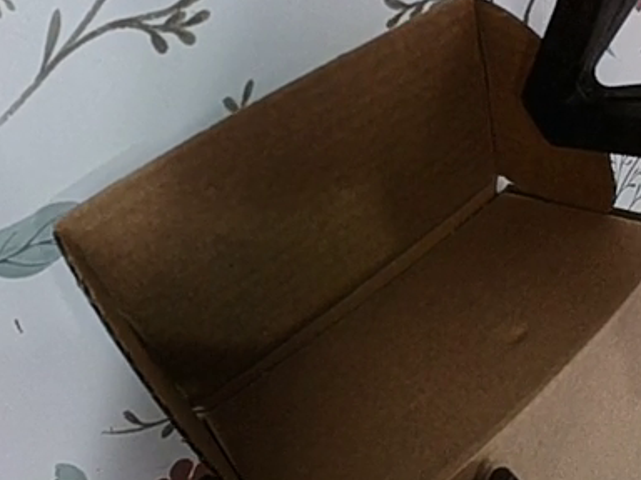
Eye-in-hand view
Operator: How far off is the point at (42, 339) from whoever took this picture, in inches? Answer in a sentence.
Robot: The point at (42, 339) appears at a camera distance of 4.4 inches.
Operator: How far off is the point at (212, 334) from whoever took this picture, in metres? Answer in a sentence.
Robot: Relative to the camera, the point at (212, 334) sits at a depth of 0.120 metres.
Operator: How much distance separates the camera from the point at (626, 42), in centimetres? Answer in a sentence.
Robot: The distance between the lens and the point at (626, 42) is 18.0 centimetres.
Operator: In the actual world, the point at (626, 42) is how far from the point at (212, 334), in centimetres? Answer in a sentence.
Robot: The distance from the point at (626, 42) to the point at (212, 334) is 17.4 centimetres.
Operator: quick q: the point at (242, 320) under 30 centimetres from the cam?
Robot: yep
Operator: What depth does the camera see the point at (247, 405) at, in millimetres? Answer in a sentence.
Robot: The depth of the point at (247, 405) is 119 millimetres.
